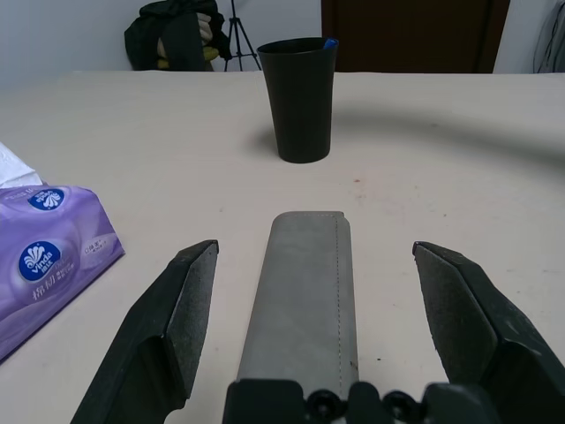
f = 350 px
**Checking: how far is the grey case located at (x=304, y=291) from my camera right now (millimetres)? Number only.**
199

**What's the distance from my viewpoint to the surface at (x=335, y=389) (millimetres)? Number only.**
151

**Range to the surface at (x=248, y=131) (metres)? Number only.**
0.479

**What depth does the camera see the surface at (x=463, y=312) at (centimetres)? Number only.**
8.6

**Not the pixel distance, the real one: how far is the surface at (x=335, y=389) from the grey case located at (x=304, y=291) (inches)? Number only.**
2.3

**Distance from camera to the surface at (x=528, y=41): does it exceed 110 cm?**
yes

